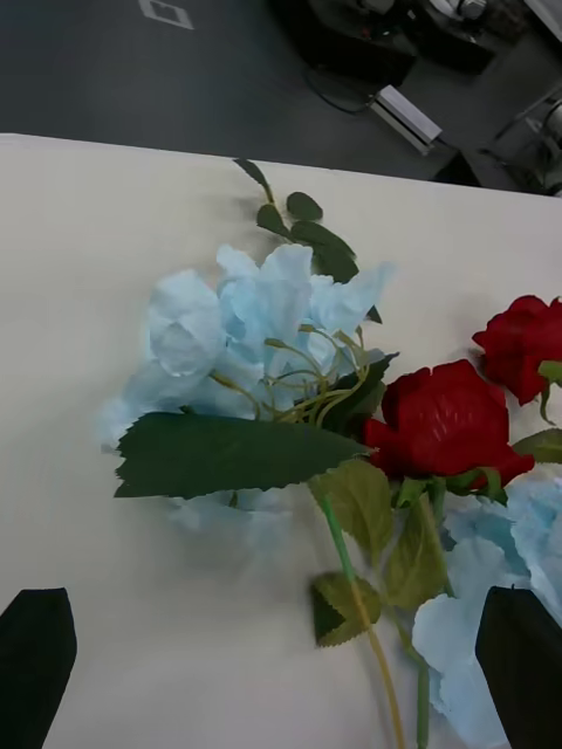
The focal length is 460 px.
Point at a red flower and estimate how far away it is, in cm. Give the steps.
Pixel: (447, 420)
Edge pixels: (375, 465), (506, 406)
Span in the image = √((506 − 375)² + (465 − 406)²) = 144 px
True span ≈ 7.5 cm
Distance from the camera = focal length × true span / span in the image = 460 × 7.5 / 144 = 24.0 cm
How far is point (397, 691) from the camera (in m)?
0.22
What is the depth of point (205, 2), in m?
2.15
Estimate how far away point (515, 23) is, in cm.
392.7
